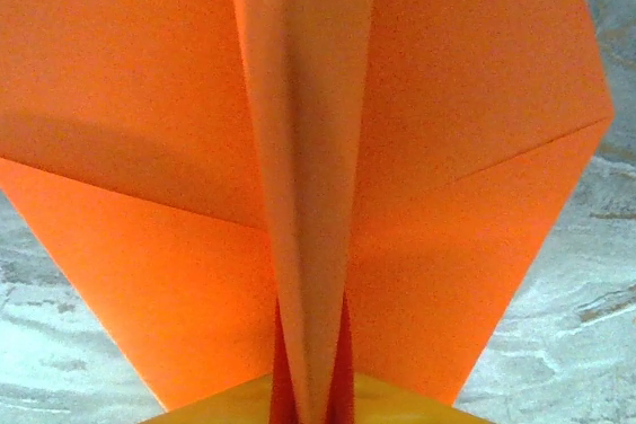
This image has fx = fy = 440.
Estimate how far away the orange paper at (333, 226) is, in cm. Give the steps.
True size ≈ 9.5 cm
Opposite edges: (31, 226), (550, 226)
Size in pixels = 550 - 31 = 519 px
Distance from the camera = focal length · true size / size in pixels = 440 · 9.5 / 519 = 8.1 cm
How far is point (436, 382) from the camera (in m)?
0.093
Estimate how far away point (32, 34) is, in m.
0.074
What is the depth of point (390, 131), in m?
0.078
